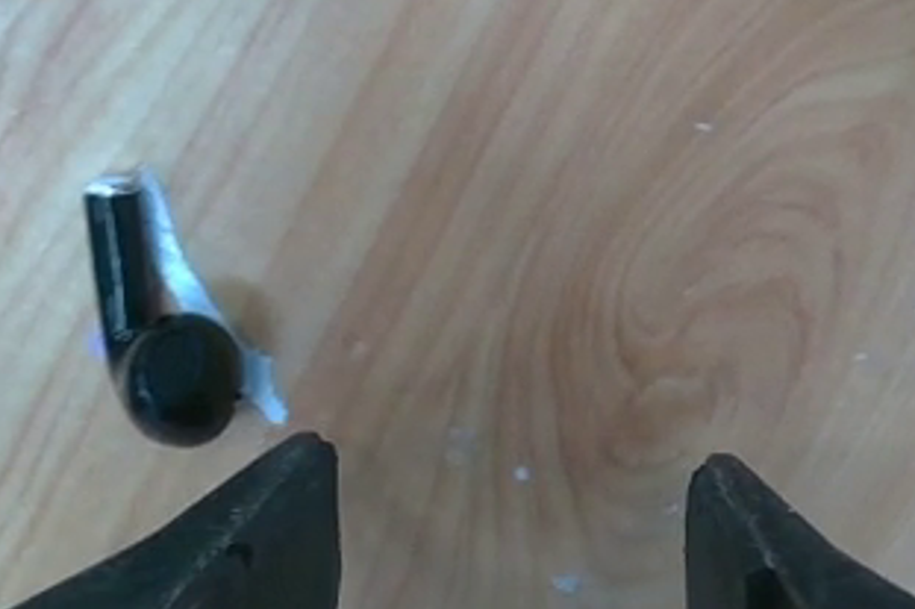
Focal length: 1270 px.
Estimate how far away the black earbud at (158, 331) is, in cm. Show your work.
True size: about 3.2 cm
Opposite edges: (88, 190), (212, 438)
Apparent size = sqrt((212 - 88)^2 + (438 - 190)^2) = 277 px
Distance = focal length * true size / apparent size = 1270 * 3.2 / 277 = 14.7 cm
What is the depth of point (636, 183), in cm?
14.8
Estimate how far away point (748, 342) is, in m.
0.153
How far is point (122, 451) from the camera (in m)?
0.155
